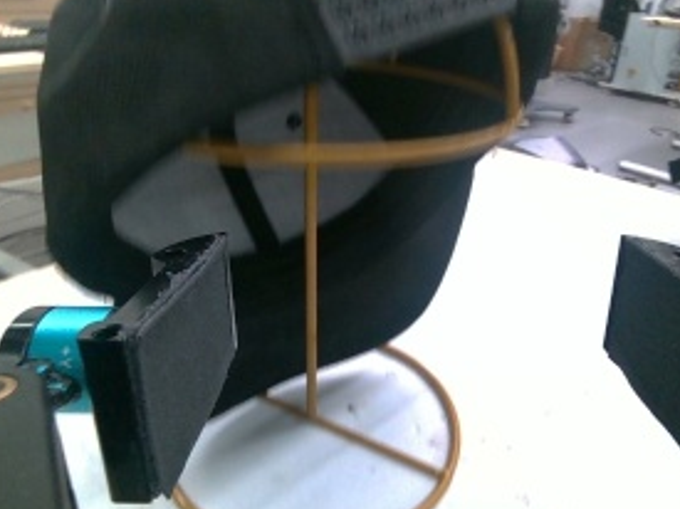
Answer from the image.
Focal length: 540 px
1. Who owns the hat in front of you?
I can't tell from the photo who owns it.
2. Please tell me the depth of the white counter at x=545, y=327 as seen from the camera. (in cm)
39.1 cm
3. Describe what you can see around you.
A dark cap hangs on a gold-coloured wire stand with a round base, set on a white surface. My two black gripper fingers are at the left and right, with a bright teal part beside the left one. Behind the table there is a grey floor with some blurry equipment.
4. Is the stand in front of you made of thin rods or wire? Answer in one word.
Yes
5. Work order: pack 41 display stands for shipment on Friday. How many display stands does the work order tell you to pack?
41 display stands
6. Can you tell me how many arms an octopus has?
An octopus has eight arms.
